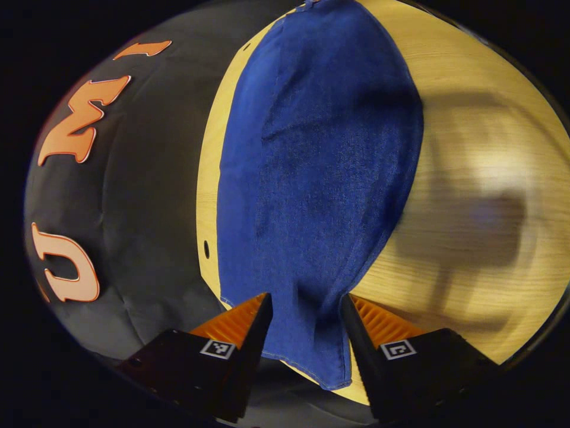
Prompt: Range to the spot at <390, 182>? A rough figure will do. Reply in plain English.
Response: From the viewpoint of this photo, the spot at <390, 182> is 13 cm away.

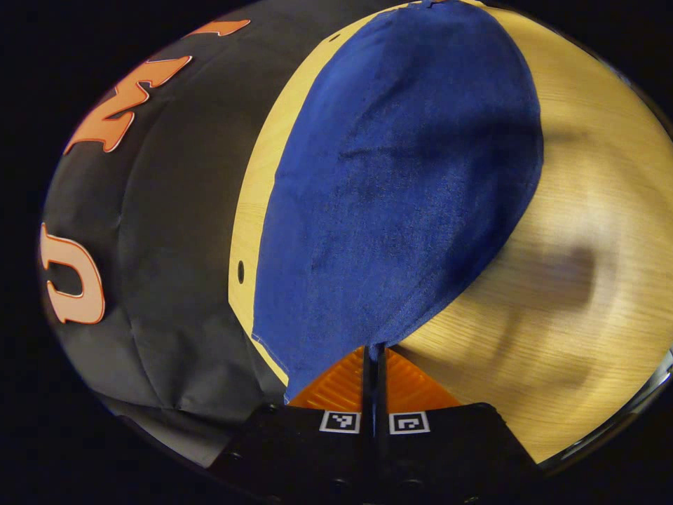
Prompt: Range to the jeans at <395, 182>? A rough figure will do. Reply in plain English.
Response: From the viewpoint of this photo, the jeans at <395, 182> is 16 cm away.

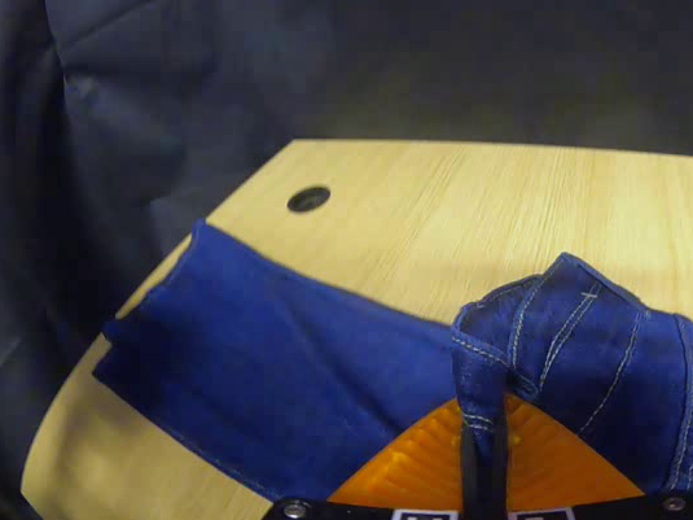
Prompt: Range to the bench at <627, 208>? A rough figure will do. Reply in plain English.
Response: From the viewpoint of this photo, the bench at <627, 208> is 30 cm away.

